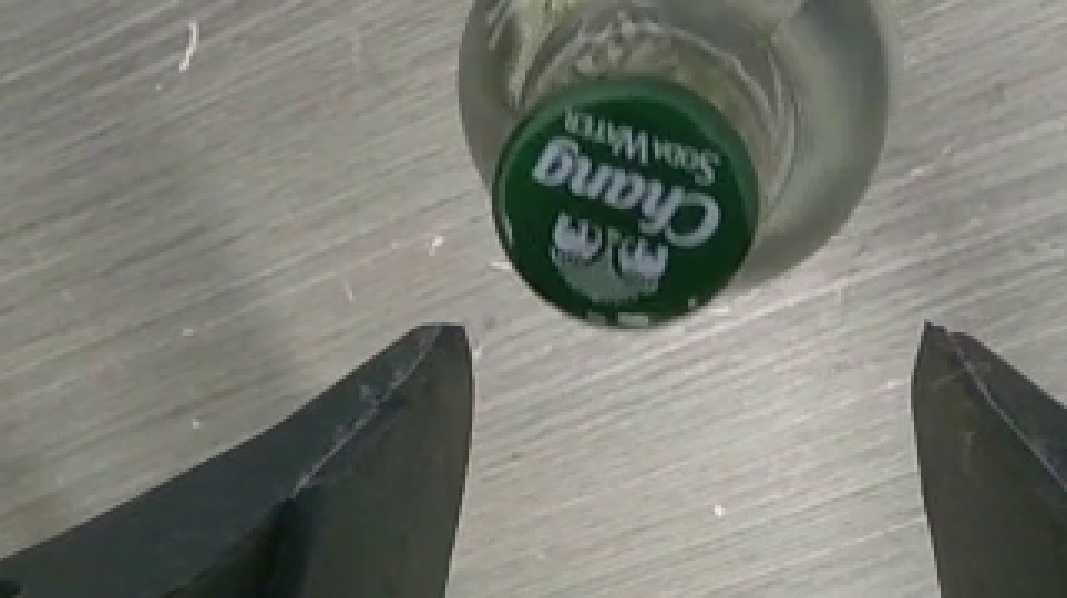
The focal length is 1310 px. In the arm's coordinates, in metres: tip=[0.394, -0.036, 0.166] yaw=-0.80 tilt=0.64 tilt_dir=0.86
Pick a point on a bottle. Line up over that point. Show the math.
Bottle: at (659, 101)
Going straight down, the gripper lands at: (744, 122)
Offset right in the picture ≈ -0.001 m
Offset up in the picture ≈ 0.032 m
Picture right, in the arm's axes = (cos(yaw), sin(yaw)) = (cos(-0.80), sin(-0.80)) = (0.697, -0.717)
Picture up, in the arm's axes = (-sin(yaw), cos(yaw)) = (0.717, 0.697)
Move = offset right × picture right + offset up × picture up = -0.001 × (0.697, -0.717) + 0.032 × (0.717, 0.697) = (0.022, 0.023) m
New position = tip + move = (0.394, -0.036) + (0.022, 0.023) = (0.416, -0.013) m
Distance to move = √(0.022² + 0.023²) = 0.032 m
Lined up before the move (within 0.02 m)? 0.032 ≥ 0.02, so no
